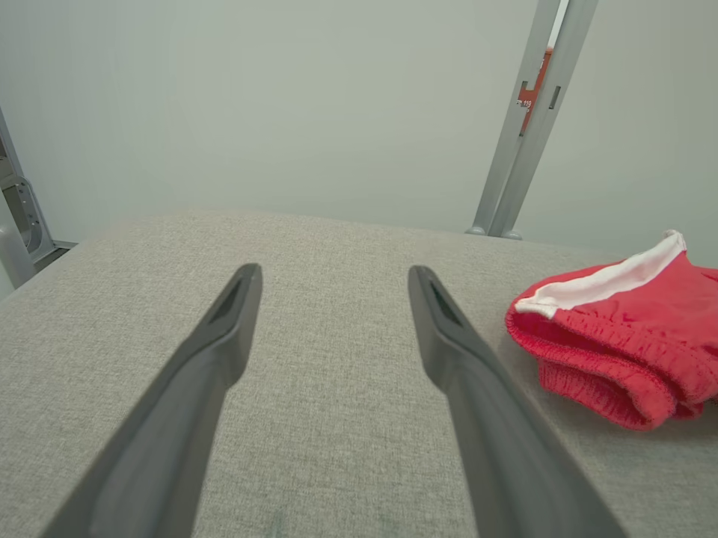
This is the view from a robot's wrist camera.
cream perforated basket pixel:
No cream perforated basket visible
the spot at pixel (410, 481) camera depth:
19 cm
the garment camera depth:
19 cm
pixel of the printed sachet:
No printed sachet in view
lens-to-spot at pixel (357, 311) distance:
28 cm
